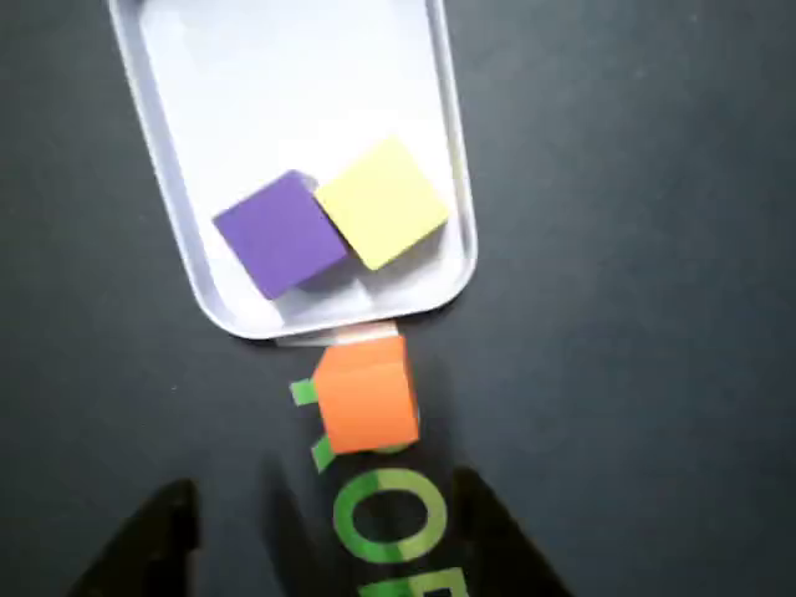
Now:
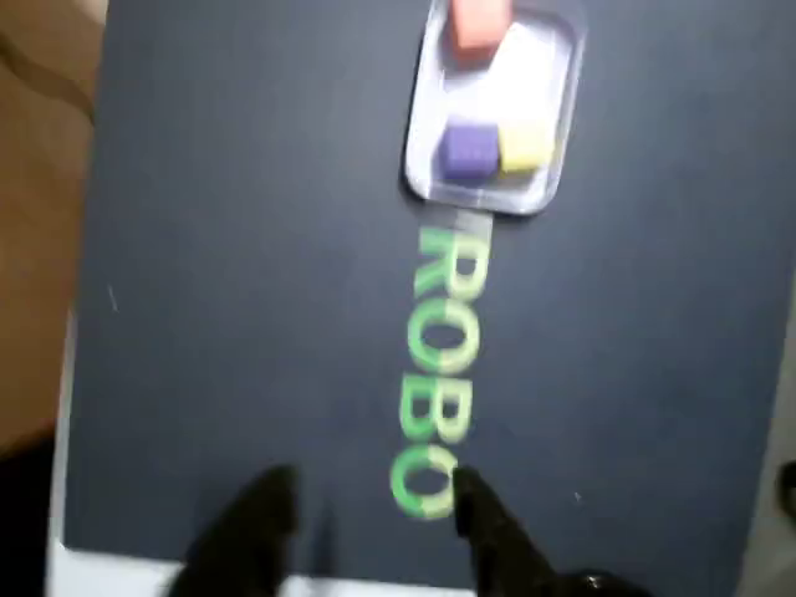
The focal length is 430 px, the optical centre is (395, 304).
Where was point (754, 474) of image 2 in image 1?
out of view
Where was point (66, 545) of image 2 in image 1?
out of view
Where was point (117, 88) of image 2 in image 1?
out of view
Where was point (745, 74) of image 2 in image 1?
out of view
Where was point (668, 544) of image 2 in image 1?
out of view
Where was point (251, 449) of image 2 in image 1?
out of view
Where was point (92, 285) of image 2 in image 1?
out of view
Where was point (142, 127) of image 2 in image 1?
out of view
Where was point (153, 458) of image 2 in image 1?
out of view
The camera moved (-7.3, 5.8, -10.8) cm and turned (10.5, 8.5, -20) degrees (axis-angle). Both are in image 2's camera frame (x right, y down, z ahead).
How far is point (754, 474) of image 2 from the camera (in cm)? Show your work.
In image 1: out of view, so can't triangulate
Estimated depth ≈ 32.3 cm
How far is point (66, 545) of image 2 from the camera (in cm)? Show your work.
In image 1: out of view, so can't triangulate
Estimated depth ≈ 28.0 cm
